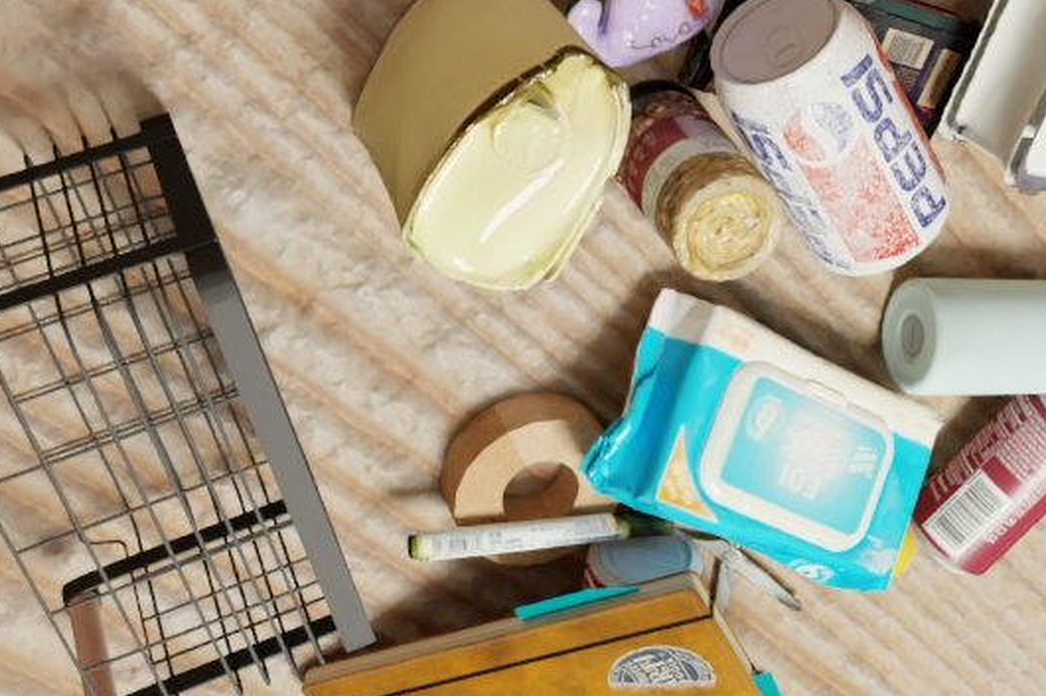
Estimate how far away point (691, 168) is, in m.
0.826
